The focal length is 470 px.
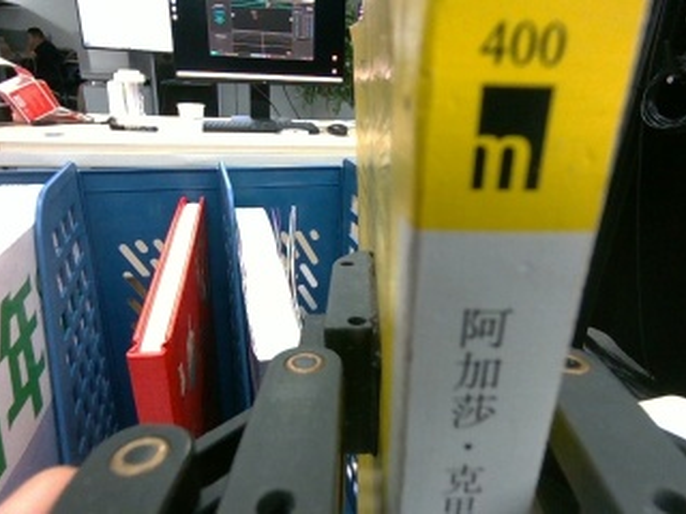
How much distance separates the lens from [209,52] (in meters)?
1.644

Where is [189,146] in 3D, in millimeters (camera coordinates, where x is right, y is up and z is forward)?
(-424, 308, 1321)

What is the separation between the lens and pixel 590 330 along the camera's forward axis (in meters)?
1.542

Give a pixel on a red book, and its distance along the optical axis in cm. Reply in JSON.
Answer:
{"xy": [168, 322], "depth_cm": 16.4}

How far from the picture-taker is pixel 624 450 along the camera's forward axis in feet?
0.176

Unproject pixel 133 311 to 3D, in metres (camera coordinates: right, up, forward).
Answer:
(-0.141, -0.037, 0.322)

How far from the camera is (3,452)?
17.2cm

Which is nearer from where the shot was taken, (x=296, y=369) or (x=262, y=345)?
(x=296, y=369)

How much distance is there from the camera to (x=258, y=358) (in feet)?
0.484

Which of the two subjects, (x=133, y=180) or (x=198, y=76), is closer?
(x=133, y=180)

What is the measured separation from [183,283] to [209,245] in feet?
0.407

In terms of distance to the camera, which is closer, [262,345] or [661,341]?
[262,345]

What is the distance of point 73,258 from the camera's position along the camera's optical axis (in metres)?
0.258

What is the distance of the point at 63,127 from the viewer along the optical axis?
1.472 meters

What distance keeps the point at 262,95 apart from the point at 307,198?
64.41 inches

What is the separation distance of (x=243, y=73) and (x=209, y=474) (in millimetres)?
1798

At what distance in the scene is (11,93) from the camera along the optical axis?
146.8cm

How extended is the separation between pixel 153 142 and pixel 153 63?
2.946 metres
